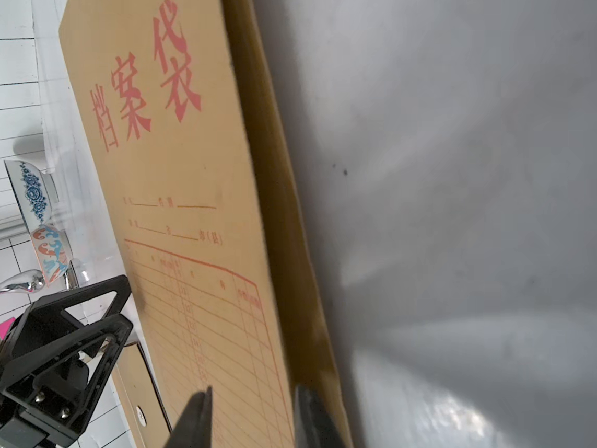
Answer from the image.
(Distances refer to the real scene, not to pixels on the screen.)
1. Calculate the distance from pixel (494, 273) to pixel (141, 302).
26.2 centimeters
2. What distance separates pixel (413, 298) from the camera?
8.6 centimeters
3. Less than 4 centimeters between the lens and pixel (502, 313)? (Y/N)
N
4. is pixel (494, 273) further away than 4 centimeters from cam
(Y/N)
Y
